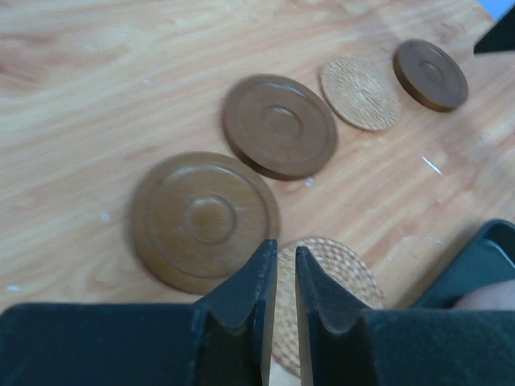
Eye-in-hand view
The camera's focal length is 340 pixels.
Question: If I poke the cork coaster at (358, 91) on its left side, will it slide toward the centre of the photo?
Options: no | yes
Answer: no

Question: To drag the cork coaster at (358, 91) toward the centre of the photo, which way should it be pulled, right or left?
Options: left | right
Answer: left

